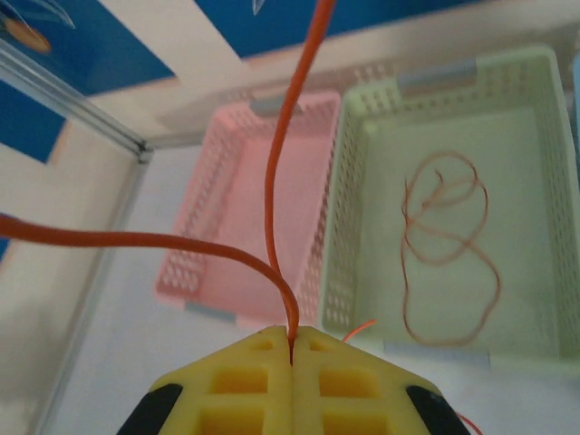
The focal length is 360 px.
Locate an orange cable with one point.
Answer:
(269, 181)

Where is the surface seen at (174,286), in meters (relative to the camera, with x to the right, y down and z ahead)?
(-0.154, 0.094, 0.482)

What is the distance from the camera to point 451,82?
0.383 metres

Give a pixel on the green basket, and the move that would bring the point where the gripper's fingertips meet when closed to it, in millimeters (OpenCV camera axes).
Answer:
(349, 227), offset (69, -22, 317)

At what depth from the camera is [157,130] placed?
0.727 meters

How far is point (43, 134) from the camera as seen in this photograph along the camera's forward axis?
640mm

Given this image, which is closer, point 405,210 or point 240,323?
point 240,323

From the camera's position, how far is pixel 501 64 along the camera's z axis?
35.1 centimetres

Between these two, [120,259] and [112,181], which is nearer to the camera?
[120,259]

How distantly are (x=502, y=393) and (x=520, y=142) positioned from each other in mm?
257

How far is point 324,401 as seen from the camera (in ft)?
0.194

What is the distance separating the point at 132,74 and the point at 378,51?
1.267 ft

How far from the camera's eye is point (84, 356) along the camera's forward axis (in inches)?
23.49

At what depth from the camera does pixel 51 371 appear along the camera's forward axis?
26.26 inches

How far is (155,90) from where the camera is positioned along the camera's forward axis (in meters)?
0.592

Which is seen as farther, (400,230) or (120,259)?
(120,259)

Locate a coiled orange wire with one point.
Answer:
(441, 261)

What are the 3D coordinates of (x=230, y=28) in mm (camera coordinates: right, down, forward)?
(-70, -229, 429)

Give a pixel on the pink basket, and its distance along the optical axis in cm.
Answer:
(231, 227), 54.0 cm

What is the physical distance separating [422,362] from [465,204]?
0.575 ft
